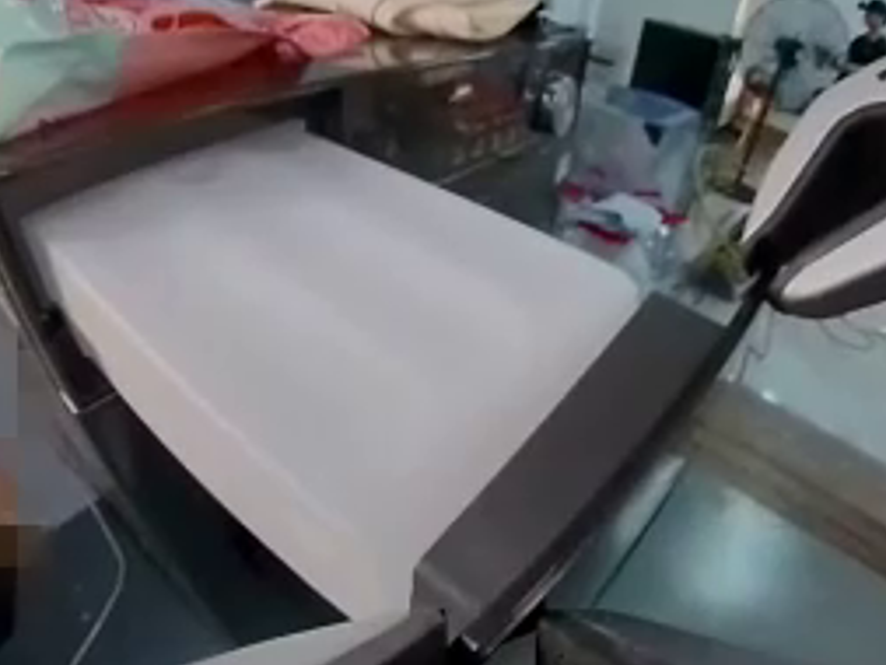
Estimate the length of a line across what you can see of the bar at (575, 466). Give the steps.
Actual span: about 3.0 cm
Edges: (534, 431), (616, 501)
Span in the image = sqrt((616 - 534)^2 + (501 - 431)^2) = 108 px
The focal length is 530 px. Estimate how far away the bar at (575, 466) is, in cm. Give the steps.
Depth = focal length * actual span / span in the image = 530 * 3.0 / 108 = 14.7 cm
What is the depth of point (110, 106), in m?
0.23
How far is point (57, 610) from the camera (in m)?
0.74
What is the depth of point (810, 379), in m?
1.97
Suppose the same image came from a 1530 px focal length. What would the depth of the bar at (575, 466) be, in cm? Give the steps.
Depth = focal length * actual span / span in the image = 1530 * 3.0 / 108 = 42.5 cm
